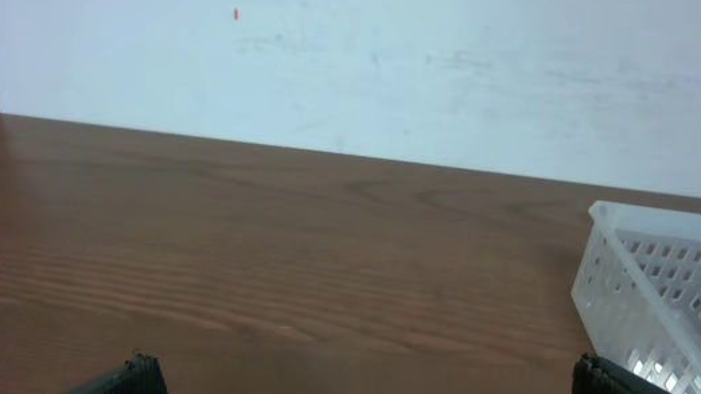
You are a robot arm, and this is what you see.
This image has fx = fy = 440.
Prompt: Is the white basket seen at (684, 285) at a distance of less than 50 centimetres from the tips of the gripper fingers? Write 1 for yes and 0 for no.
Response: 1

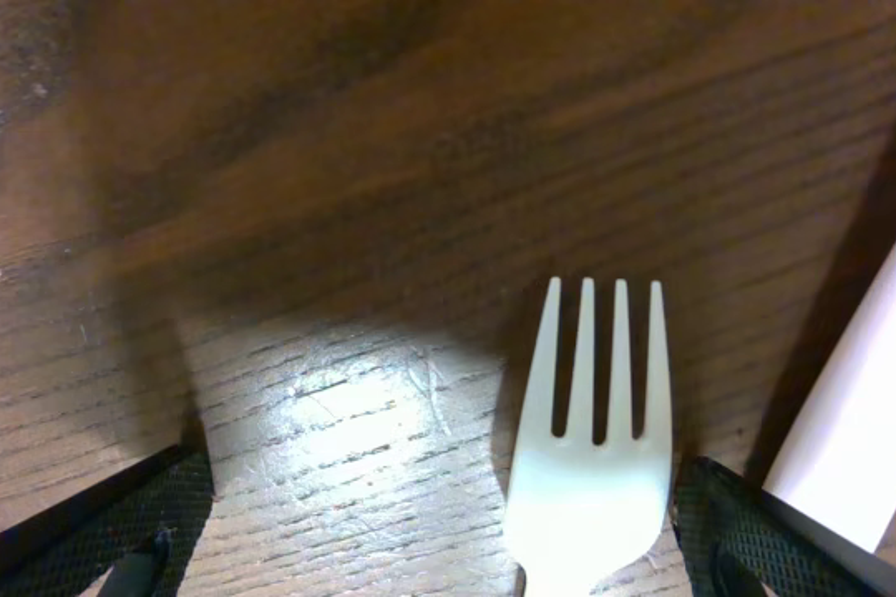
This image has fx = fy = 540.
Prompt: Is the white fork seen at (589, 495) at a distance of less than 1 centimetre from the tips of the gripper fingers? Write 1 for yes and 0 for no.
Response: 0

